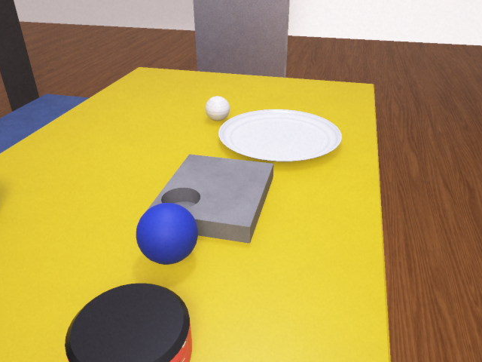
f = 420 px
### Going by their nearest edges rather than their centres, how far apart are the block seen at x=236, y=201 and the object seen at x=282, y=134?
approximately 21 mm

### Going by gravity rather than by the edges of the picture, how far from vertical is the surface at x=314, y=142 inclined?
approximately 90 degrees

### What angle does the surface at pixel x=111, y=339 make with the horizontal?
approximately 0 degrees

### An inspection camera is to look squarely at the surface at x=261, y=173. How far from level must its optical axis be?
approximately 90 degrees

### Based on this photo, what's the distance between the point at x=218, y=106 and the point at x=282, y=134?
approximately 111 mm

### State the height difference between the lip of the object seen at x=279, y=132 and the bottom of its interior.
approximately 10 mm

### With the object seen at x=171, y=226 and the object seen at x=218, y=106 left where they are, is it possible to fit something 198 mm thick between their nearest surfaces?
yes

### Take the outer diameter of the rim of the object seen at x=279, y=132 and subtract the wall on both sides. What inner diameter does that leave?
approximately 175 mm

